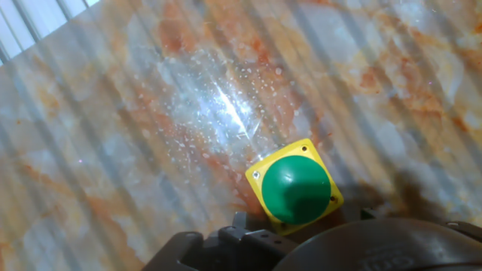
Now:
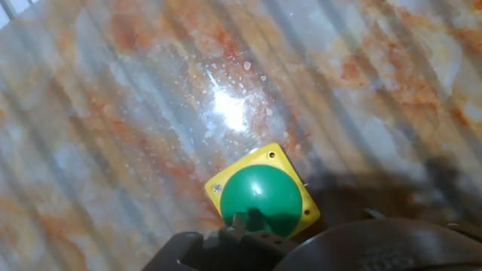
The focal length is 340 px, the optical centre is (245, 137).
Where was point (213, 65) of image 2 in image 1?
[248, 69]
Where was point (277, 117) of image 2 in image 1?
[303, 118]
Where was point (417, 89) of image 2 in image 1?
[425, 99]
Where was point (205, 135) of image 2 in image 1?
[239, 131]
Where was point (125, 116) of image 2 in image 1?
[168, 111]
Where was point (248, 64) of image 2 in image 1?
[279, 70]
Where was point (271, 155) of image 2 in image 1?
[303, 148]
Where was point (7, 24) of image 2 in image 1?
[64, 24]
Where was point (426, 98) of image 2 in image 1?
[432, 107]
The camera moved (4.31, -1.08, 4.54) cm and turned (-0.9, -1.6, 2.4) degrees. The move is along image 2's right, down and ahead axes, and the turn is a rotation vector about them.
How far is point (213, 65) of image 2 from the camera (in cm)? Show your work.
Same point in image 1: (248, 69)
Lens distortion: small
Corrected for the turn = (248, 69) rotated by (0.9, 1.6, -2.4) degrees = (255, 63)
Shift in x = 255 - 213 = 42 px
Pixels from centre = 255 - 245 = 10 px
Depth = (focal length × move right - pixels from centre × move ahead) / shift = (340 × 4.31 - 10 × 4.54) / 42 = (1465.4 - 45.4) / 42 = 1420 / 42 = 33.8 cm
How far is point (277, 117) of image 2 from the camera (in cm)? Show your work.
Same point in image 1: (303, 118)
Lens distortion: small
Corrected for the turn = (303, 118) rotated by (0.9, 1.6, -2.4) degrees = (312, 110)
Shift in x = 312 - 277 = 35 px
Pixels from centre = 312 - 245 = 67 px
Depth = (focal length × move right - pixels from centre × move ahead) / shift = (340 × 4.31 - 67 × 4.54) / 35 = (1465.4 - 304.18) / 35 = 1161.22 / 35 = 33.2 cm
